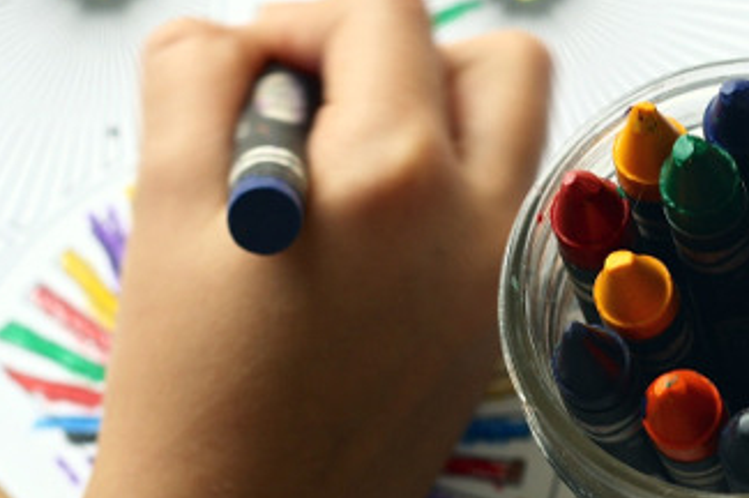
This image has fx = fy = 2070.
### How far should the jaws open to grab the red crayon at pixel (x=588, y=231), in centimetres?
1.1

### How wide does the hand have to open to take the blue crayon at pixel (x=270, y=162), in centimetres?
1.2

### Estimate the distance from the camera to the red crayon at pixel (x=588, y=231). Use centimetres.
27.9

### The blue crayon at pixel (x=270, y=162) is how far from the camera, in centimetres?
33.7

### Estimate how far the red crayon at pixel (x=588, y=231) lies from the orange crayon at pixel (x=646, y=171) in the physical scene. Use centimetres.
1.1

